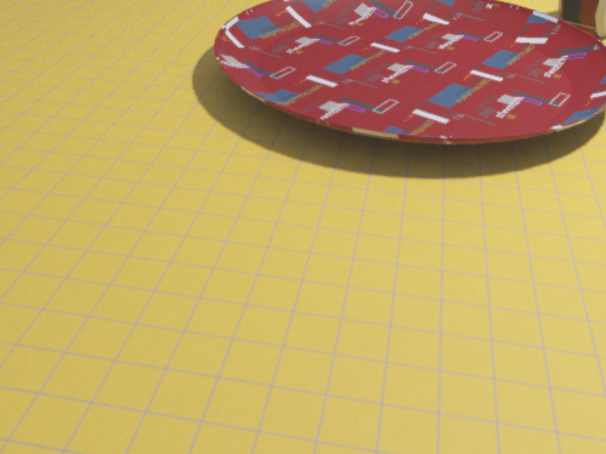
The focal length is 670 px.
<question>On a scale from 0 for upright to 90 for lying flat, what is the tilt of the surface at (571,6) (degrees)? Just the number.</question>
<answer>21</answer>
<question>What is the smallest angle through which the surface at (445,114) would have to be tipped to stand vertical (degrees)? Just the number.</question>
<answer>90</answer>
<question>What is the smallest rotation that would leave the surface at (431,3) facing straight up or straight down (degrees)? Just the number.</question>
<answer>32</answer>
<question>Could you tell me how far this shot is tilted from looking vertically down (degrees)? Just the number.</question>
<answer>54</answer>
